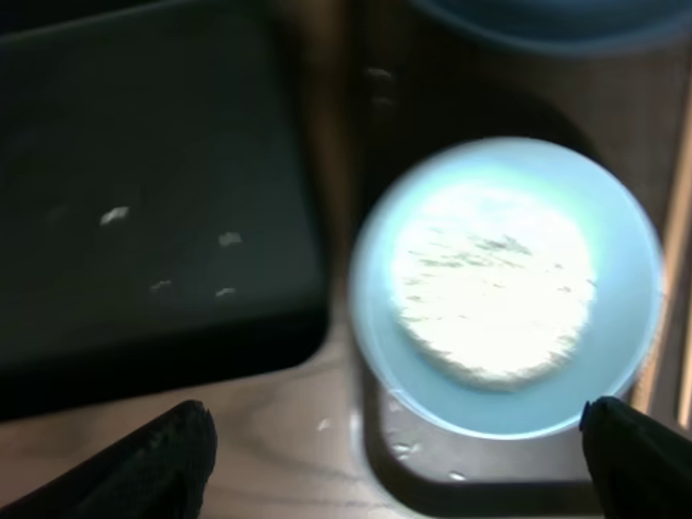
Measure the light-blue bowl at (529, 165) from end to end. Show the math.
True size ≈ 12.5 cm
Opposite edges: (350, 276), (661, 300)
Size in the image = √((661 - 350)² + (300 - 276)²) = 312 px
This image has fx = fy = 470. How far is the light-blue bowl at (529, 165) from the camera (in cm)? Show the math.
Depth = focal length × true size / size in the image = 470 × 12.5 / 312 = 18.8 cm
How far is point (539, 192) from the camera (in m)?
0.207
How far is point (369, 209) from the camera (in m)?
0.229
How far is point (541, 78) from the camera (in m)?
0.223
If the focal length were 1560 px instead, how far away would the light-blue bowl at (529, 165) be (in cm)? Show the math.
Depth = focal length × true size / size in the image = 1560 × 12.5 / 312 = 62.5 cm
